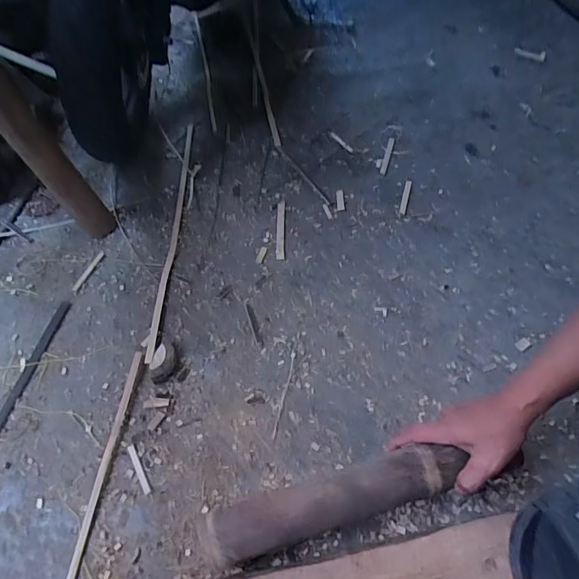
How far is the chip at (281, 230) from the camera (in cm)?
84.8
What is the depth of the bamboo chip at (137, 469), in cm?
62.0
